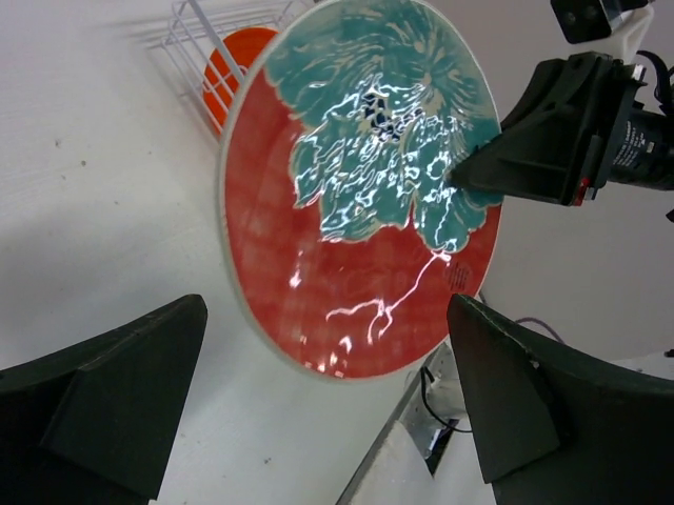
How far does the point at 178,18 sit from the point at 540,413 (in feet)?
1.978

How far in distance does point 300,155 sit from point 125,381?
13.1cm

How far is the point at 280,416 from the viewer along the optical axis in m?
0.488

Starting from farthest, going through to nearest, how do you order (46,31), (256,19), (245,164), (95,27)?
(256,19) > (95,27) > (46,31) > (245,164)

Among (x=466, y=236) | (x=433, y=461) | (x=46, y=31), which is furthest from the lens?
(x=433, y=461)

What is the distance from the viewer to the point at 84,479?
81 millimetres

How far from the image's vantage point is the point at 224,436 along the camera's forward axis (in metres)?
0.433

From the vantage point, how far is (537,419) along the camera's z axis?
81 mm

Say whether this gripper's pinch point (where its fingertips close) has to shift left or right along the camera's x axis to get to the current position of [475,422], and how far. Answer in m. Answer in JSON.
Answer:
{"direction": "right", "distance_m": 0.045}

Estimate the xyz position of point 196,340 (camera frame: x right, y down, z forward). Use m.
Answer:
(-0.049, 0.028, 0.141)

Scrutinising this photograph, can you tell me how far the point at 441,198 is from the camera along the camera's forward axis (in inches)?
10.36

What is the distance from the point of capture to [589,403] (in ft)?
0.211

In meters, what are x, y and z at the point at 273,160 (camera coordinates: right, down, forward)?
(-0.030, -0.044, 0.184)

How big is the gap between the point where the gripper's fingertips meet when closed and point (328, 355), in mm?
71

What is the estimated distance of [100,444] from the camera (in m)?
0.085

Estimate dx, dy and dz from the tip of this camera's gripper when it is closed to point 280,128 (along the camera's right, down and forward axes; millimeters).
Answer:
(-20, -74, 33)

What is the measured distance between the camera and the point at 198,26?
540mm

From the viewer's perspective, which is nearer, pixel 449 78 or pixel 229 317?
pixel 449 78

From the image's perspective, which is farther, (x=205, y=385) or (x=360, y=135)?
(x=205, y=385)

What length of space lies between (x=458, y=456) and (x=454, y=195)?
2.032ft

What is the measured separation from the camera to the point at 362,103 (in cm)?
21.0

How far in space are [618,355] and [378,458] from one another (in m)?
0.579

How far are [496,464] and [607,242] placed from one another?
78.4cm

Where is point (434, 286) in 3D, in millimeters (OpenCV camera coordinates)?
(60, 18, 261)

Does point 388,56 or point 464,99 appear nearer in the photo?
point 388,56

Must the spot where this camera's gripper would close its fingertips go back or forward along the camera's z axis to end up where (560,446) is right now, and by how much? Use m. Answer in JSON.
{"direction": "back", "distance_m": 0.077}

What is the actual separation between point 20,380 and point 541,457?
98 millimetres
